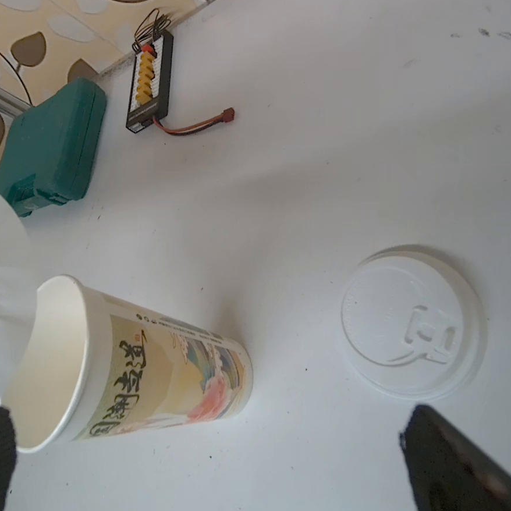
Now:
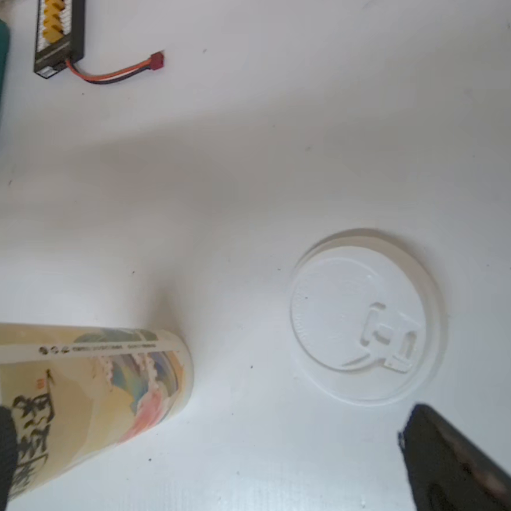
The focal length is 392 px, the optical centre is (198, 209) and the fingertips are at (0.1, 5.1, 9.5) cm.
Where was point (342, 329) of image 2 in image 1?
[388, 329]
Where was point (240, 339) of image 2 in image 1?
[295, 343]
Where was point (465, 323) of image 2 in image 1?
[503, 324]
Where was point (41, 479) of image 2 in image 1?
[130, 420]
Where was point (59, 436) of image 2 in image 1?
[148, 383]
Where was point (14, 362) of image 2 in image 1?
[120, 317]
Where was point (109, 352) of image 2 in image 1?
[185, 335]
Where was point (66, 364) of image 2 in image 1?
[154, 331]
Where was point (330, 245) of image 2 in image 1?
[377, 257]
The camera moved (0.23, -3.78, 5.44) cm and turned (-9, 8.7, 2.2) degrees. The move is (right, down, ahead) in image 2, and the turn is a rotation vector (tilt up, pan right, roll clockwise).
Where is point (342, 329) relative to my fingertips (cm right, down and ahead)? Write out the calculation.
In image 1: (388, 329)
Lens distortion: small
With the camera's turn undone = (388, 329) rotated by (9, -8.7, -2.2) degrees = (317, 254)
Shift in y = 254 − 329 = -75 px
Pixels from centre = 254 − 209 = 45 px
Depth = (focal length × move down − pixels from centre × move ahead) ÷ shift = (392 × (-3.78) − 45 × 5.44) ÷ (-75) = (-1481.76 − 244.8) ÷ (-75) = -1726.56 ÷ (-75) = 23.0 cm
Right of the camera ≈ 8.4 cm
Down from the camera ≈ 6.5 cm
Offset = (right, down, depth) − fingertips = (8.4, 6.5, 23.0) − (0.1, 5.1, 9.5) = (8.3, 1.4, 13.5) cm
Between the fingers? no
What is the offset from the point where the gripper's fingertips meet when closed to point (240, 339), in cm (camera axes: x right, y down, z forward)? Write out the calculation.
In image 1: (295, 343)
Lens distortion: small
With the camera's turn undone = (295, 343) rotated by (9, -8.7, -2.2) degrees = (235, 272)
Shift in y = 272 − 339 = -67 px
Pixels from centre = 272 − 209 = 63 px
Depth = (focal length × move down − pixels from centre × move ahead) ÷ shift = (392 × (-3.78) − 63 × 5.44) ÷ (-67) = (-1481.76 − 342.72) ÷ (-67) = -1824.48 ÷ (-67) = 27.2 cm
Right of the camera ≈ 2.9 cm
Down from the camera ≈ 8.4 cm
Offset = (right, down, depth) − fingertips = (2.9, 8.4, 27.2) − (0.1, 5.1, 9.5) = (2.8, 3.3, 17.7) cm
Between the fingers? no
